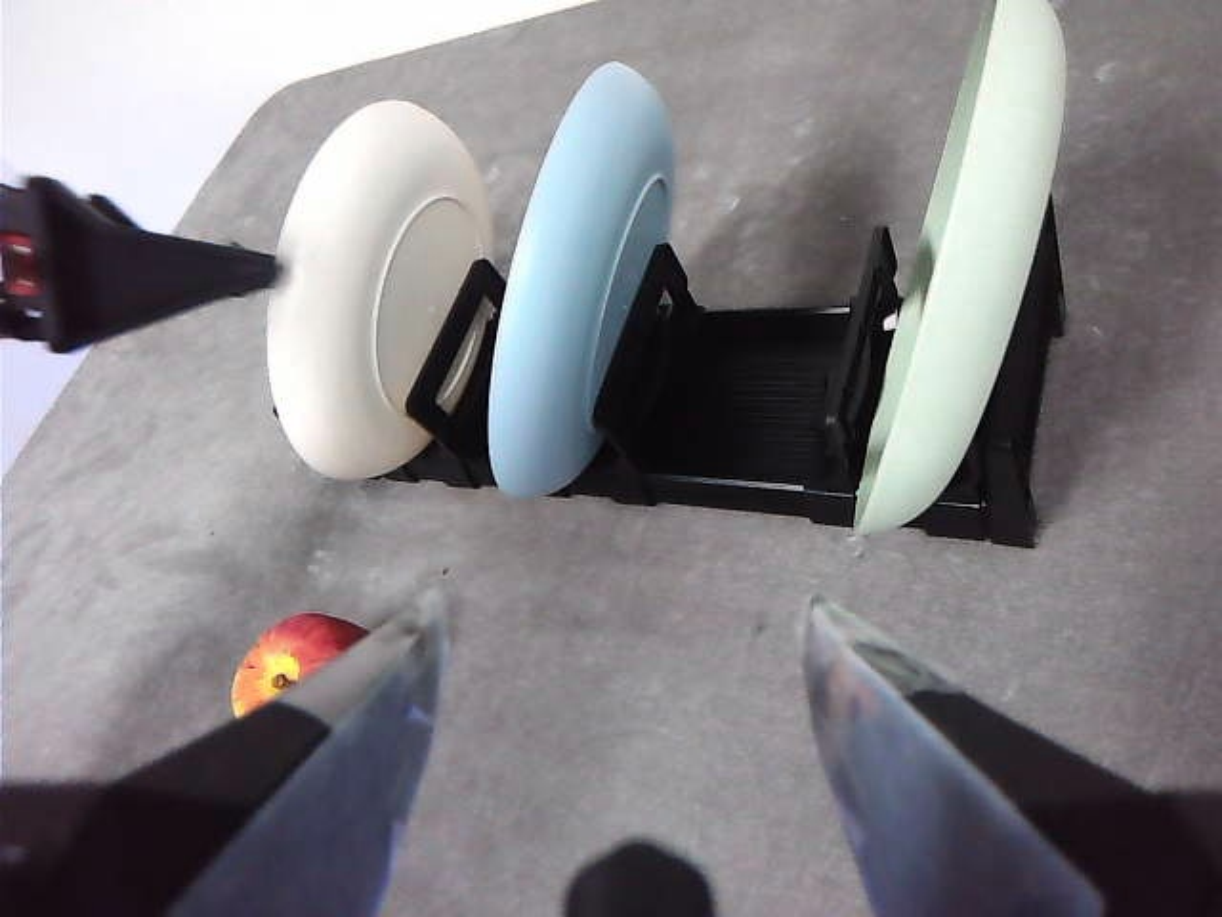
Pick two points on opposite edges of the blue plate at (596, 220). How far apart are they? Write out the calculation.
True size ≈ 17.6 cm
Opposite edges: (510, 491), (643, 81)
Size in pixels = √((643 - 510)² + (491 - 81)²) = 431 px
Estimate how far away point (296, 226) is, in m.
0.38
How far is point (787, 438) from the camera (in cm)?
42.2
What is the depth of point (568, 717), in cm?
39.9
